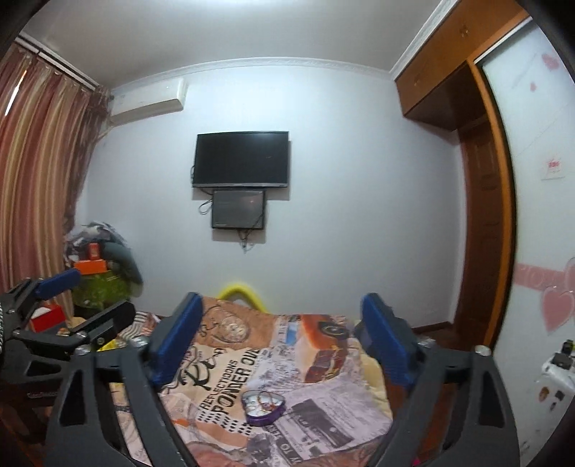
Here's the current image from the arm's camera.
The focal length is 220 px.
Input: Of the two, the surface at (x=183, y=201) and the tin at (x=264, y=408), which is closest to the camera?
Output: the tin at (x=264, y=408)
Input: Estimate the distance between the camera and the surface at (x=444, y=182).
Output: 1.61m
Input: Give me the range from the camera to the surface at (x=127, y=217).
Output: 1.63m
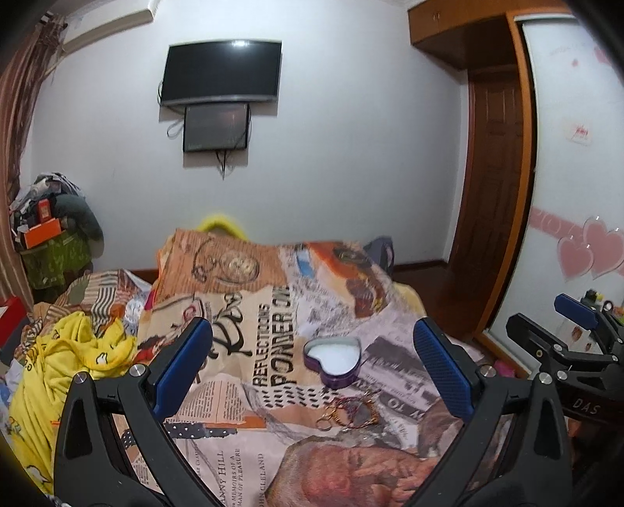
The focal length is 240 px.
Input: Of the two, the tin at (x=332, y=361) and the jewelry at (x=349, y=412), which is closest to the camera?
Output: the jewelry
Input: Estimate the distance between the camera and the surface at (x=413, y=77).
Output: 1.42m
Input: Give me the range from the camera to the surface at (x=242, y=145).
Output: 1.26m
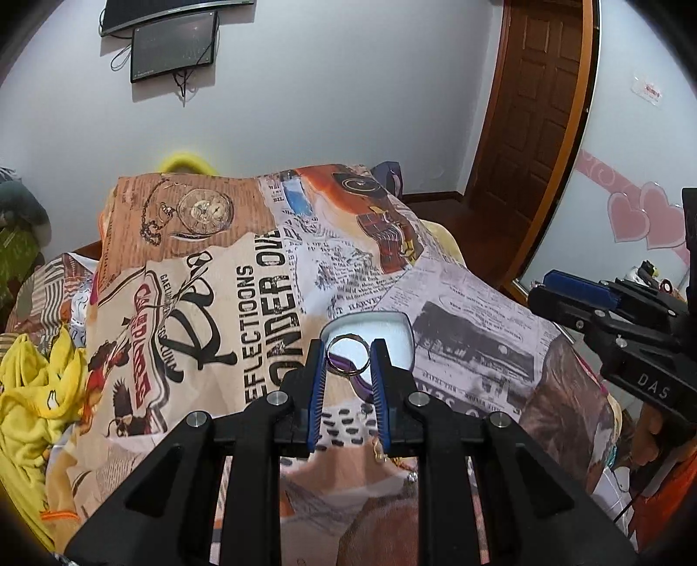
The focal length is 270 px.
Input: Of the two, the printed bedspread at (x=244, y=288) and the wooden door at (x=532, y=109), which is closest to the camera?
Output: the printed bedspread
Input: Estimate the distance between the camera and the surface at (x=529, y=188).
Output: 1.46m
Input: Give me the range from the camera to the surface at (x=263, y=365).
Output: 0.25m
